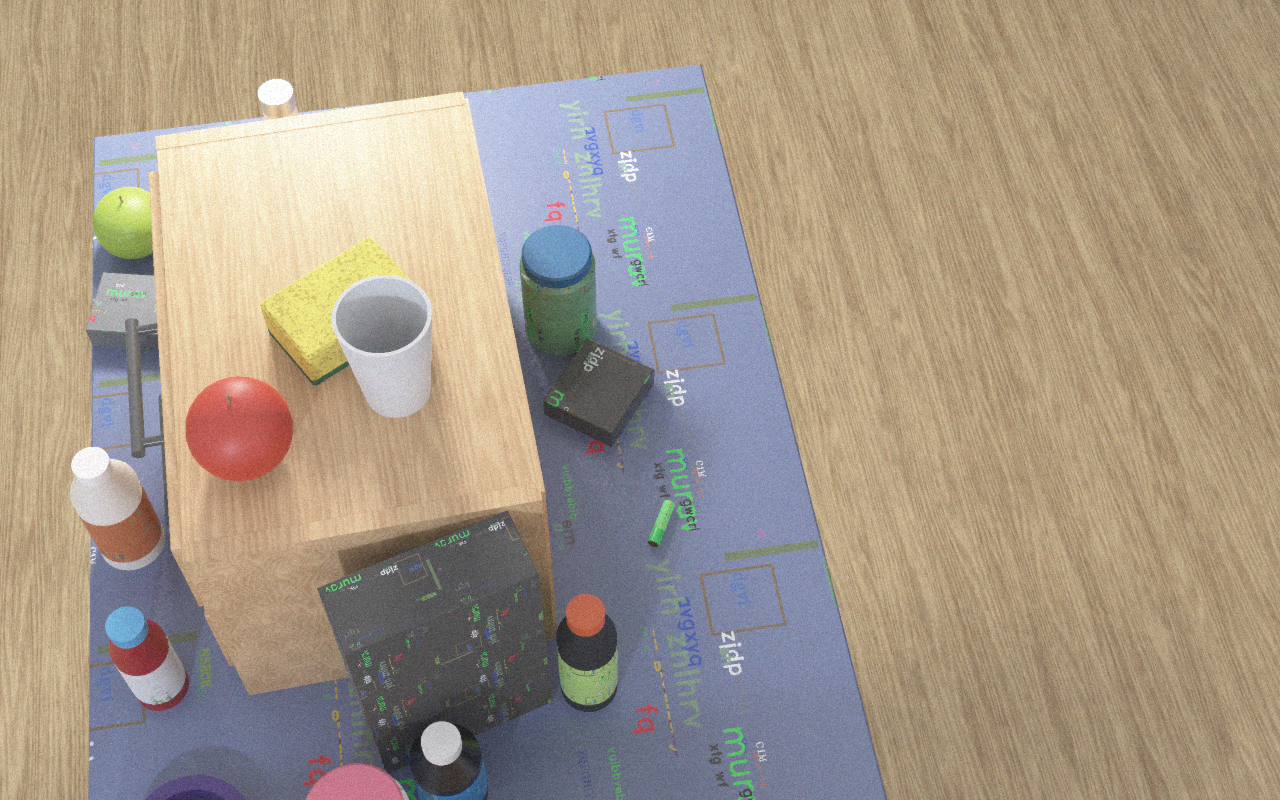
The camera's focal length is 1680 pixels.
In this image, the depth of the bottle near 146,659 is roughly 1.32 meters.
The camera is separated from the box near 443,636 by 1.21 meters.
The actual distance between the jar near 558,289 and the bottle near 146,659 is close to 0.47 meters.
